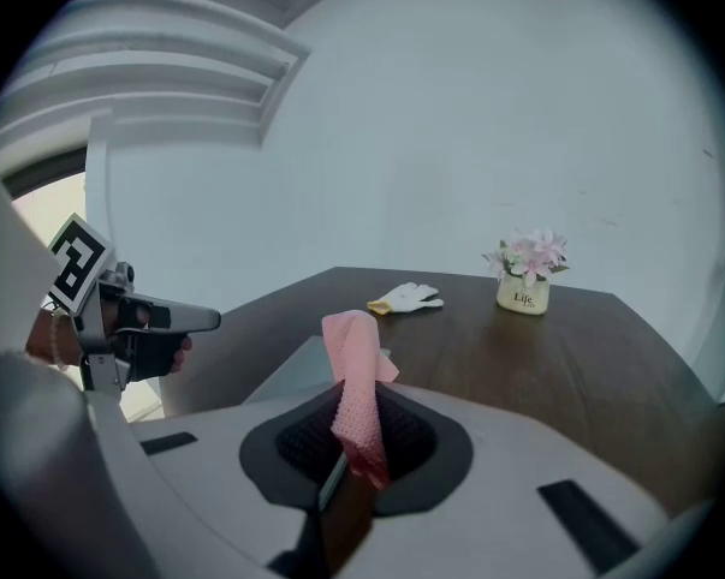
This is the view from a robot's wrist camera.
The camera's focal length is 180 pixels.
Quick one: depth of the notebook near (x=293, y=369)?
0.254 m
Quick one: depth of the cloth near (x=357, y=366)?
0.101 m
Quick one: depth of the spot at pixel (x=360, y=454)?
0.071 m
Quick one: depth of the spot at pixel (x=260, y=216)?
1.086 m
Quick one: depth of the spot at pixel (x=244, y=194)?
0.976 m
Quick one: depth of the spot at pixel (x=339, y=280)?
0.695 m
